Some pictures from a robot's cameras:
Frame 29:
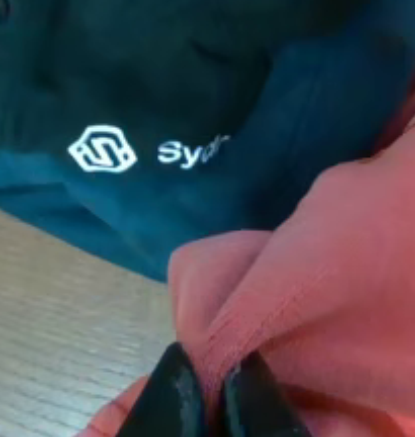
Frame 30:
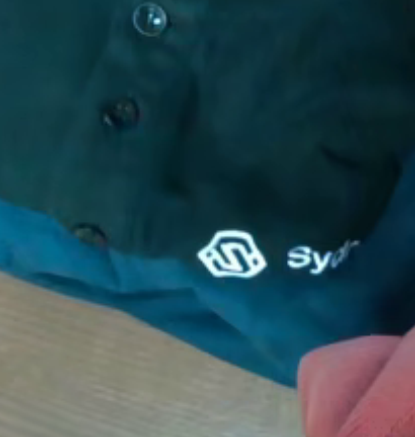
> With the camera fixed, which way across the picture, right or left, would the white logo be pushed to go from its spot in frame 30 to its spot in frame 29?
left
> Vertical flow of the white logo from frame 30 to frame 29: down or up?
up
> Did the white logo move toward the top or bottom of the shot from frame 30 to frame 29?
top
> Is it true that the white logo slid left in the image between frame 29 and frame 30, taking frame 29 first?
no
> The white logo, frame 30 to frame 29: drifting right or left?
left
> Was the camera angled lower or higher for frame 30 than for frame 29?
higher
